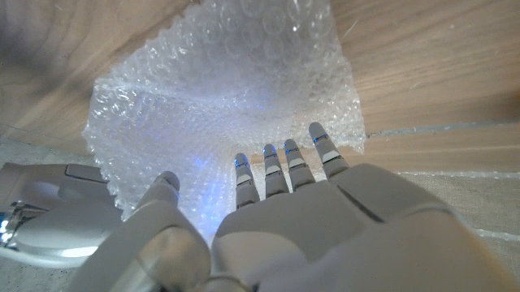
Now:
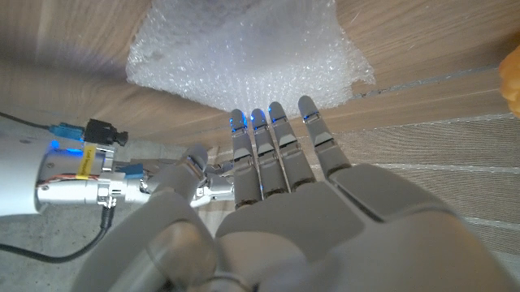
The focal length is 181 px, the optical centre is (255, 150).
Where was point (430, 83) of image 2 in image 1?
[425, 133]
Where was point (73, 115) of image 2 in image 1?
out of view
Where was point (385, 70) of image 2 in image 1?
[379, 111]
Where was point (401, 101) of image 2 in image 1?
[390, 148]
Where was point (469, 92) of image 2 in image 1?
[463, 146]
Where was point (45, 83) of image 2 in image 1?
out of view
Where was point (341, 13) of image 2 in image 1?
[333, 16]
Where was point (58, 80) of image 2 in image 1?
out of view
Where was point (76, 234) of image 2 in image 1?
out of view
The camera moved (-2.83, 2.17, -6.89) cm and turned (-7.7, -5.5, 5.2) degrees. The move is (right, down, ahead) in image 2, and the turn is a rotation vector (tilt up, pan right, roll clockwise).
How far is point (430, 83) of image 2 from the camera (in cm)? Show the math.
In image 1: (425, 133)
Lens distortion: small, but non-square pixels can throw off triangulation
Depth by eye ≈ 27.4 cm
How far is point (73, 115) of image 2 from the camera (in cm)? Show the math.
In image 1: out of view, so can't triangulate
Depth by eye ≈ 48.2 cm
